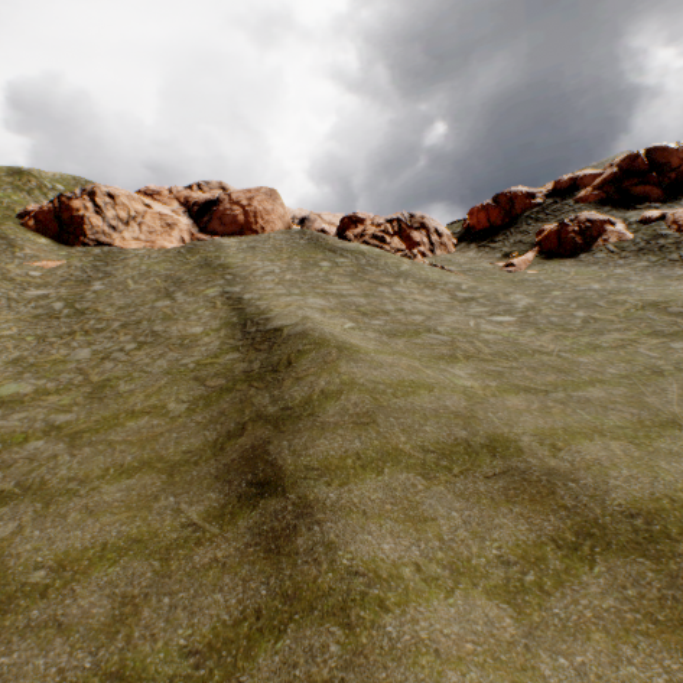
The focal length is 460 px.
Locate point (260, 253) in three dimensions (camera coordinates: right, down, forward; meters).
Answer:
(-6.30, -6.74, 36.78)

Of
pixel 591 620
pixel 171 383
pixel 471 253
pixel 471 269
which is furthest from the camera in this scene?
pixel 471 253

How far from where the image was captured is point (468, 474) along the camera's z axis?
11.1m

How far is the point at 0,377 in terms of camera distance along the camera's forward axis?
734 inches

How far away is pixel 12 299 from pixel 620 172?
49.4 metres

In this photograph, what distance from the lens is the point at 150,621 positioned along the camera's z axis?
7.93m

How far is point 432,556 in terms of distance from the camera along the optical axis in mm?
8747

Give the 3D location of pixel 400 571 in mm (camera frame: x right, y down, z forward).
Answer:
(1098, 4259, 8231)

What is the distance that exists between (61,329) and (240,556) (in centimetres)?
1977

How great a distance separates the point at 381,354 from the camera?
17220mm

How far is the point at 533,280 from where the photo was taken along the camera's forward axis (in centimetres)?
3325

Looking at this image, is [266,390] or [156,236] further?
[156,236]

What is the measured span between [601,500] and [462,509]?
3.08 metres

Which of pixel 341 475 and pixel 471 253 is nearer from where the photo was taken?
pixel 341 475

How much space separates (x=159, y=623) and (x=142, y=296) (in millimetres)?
22978

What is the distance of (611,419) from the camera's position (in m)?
13.6

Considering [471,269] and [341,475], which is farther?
[471,269]

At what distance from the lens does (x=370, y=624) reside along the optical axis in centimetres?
707

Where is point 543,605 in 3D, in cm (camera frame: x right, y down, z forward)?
(358, 469, 782)

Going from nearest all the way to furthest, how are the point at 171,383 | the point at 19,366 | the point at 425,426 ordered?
the point at 425,426, the point at 171,383, the point at 19,366

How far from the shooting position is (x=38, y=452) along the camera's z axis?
13735 millimetres

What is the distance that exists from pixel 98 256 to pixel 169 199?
1235 inches

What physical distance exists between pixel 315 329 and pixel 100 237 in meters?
32.4
